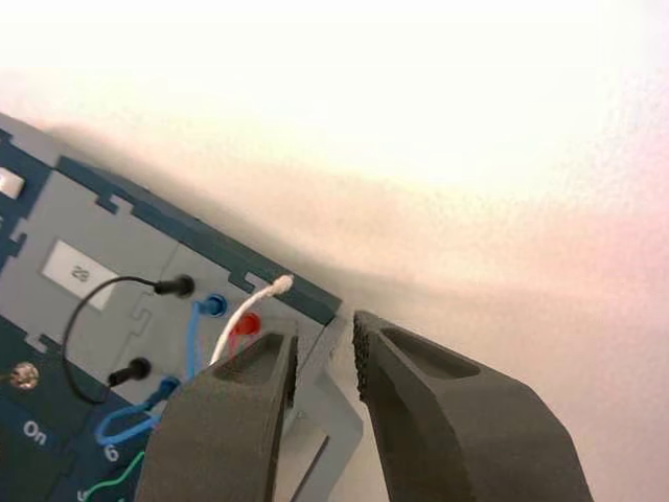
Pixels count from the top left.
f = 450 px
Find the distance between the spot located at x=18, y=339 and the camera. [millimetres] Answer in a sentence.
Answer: Its depth is about 267 mm.
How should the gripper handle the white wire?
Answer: It should grasp the wire gently near its tip and avoid pulling on it sharply.
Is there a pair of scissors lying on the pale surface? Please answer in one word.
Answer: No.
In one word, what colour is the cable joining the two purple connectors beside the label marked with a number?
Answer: Black.
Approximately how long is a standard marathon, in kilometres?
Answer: About 42 kilometres.
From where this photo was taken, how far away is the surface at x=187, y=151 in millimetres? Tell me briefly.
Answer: 355 mm or so.
